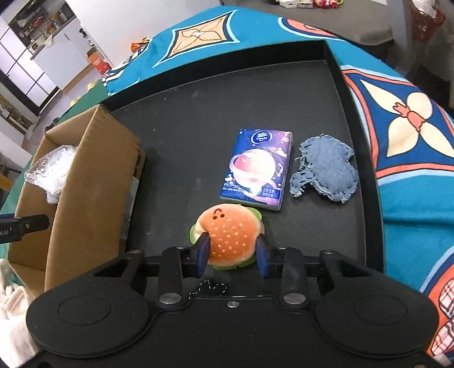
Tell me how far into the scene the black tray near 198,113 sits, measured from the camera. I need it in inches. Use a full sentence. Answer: In this image, the depth of the black tray near 198,113 is roughly 10in.
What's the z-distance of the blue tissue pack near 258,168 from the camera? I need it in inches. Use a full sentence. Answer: The estimated depth of the blue tissue pack near 258,168 from the camera is 7in.
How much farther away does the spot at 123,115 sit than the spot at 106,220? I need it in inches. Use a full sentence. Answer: The spot at 123,115 is more remote from the camera than the spot at 106,220 by 6in.
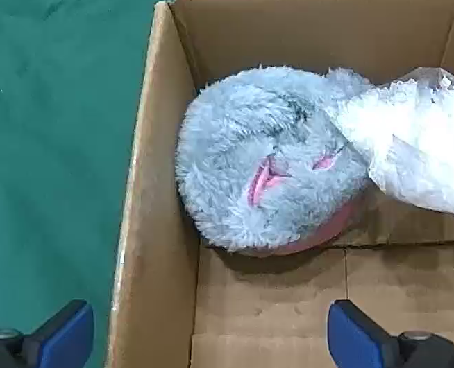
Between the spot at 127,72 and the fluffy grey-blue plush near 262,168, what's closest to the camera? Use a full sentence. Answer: Between the fluffy grey-blue plush near 262,168 and the spot at 127,72, the nearer to the camera turns out to be the fluffy grey-blue plush near 262,168.
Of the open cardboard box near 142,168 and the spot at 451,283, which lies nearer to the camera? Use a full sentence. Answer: Between the open cardboard box near 142,168 and the spot at 451,283, the one closer to the camera is the open cardboard box near 142,168.
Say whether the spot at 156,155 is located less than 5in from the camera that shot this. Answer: no
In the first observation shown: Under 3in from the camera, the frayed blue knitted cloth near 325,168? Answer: no
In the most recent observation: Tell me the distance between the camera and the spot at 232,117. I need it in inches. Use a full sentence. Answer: From the lens, the spot at 232,117 is about 8in away.
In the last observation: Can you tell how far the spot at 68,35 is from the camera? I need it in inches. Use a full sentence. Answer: By my estimate, the spot at 68,35 is 14in from the camera.
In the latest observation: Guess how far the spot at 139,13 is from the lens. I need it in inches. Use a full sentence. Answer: By my estimate, the spot at 139,13 is 14in from the camera.
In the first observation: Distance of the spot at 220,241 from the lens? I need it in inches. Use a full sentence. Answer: In camera coordinates, the spot at 220,241 has a depth of 5in.
